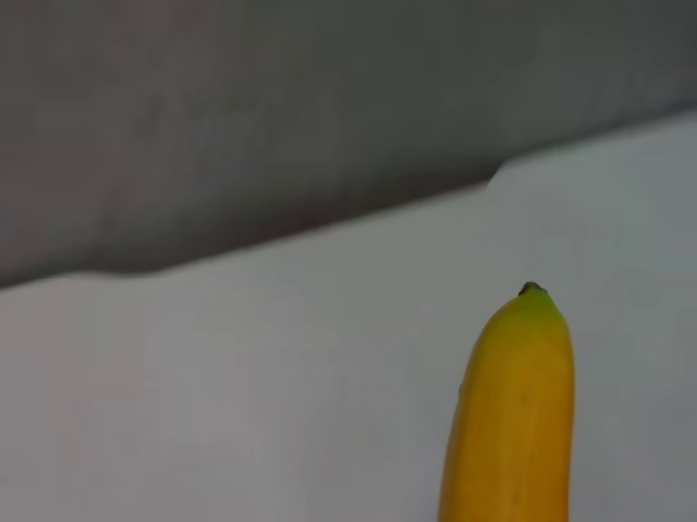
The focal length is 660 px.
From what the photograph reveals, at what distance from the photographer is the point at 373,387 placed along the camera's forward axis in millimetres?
384

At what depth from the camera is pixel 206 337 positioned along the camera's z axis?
0.409 meters

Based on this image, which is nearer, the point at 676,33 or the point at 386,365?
the point at 386,365

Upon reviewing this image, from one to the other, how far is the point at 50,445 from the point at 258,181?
0.245m

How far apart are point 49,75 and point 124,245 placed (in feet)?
0.450

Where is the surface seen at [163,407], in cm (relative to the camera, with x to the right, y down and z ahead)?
(-9.7, 7.9, 36.6)

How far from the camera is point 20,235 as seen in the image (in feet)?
1.475

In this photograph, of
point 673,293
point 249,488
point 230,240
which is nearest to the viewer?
point 249,488

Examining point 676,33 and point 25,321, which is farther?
point 676,33

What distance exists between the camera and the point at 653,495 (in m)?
0.339

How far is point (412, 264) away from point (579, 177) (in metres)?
0.198

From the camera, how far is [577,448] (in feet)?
1.186

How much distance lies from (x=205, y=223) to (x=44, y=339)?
153 millimetres

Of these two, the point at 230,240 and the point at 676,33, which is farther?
the point at 676,33

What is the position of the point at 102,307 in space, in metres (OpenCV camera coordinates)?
(-0.152, 0.028, 0.425)

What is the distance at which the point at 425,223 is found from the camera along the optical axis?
0.510 meters

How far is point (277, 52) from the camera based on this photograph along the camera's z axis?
1.489ft

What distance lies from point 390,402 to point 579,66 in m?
0.369

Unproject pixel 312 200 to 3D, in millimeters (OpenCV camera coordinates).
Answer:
(-24, -52, 547)

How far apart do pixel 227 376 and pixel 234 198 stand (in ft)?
0.565

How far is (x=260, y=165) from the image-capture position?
0.504 meters

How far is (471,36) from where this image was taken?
1.687 ft

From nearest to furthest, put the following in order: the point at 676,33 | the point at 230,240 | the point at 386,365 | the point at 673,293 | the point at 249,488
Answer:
the point at 249,488 → the point at 386,365 → the point at 673,293 → the point at 230,240 → the point at 676,33
